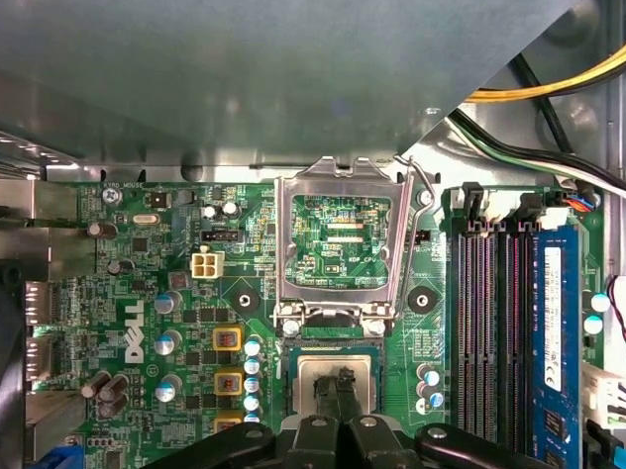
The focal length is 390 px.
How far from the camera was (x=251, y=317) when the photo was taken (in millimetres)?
165

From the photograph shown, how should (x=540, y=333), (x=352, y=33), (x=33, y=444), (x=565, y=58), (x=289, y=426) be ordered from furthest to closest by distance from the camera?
(x=565, y=58)
(x=540, y=333)
(x=33, y=444)
(x=289, y=426)
(x=352, y=33)

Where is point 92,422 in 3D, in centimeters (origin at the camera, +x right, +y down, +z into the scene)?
(-9.3, 7.9, 16.2)

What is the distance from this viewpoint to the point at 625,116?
0.579 ft

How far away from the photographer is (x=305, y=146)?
141mm

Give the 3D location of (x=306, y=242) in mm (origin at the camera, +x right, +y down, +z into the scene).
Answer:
(-3, 4, 166)

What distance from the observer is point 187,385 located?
0.16 m

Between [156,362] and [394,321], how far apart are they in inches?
4.02

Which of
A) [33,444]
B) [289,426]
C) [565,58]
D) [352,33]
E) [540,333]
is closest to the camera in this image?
[352,33]

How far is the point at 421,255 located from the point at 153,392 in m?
0.13

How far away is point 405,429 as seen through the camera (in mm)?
166

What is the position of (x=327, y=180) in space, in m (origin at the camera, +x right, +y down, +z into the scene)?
(0.005, -0.019, 0.138)

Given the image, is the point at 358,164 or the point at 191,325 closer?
the point at 358,164

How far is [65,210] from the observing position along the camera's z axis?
15.5 centimetres

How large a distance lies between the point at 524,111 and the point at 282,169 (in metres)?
0.11

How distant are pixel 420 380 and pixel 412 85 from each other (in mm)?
127

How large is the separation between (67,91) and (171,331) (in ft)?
0.34

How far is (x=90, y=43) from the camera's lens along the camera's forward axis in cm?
6.6

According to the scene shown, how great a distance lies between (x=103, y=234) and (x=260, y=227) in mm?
63

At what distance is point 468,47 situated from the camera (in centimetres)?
6.8

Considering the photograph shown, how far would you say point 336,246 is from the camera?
0.17 m

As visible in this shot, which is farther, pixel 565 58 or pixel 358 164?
pixel 565 58
